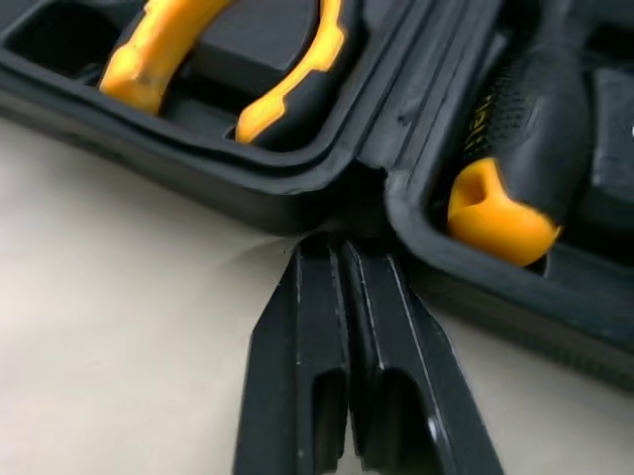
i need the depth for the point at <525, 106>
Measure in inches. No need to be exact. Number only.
3
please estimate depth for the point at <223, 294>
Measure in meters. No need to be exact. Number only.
0.09
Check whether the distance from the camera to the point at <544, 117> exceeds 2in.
yes
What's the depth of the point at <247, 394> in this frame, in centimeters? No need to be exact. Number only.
5
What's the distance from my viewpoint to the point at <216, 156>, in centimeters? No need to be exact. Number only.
8
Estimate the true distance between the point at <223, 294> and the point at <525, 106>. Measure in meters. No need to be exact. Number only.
0.08
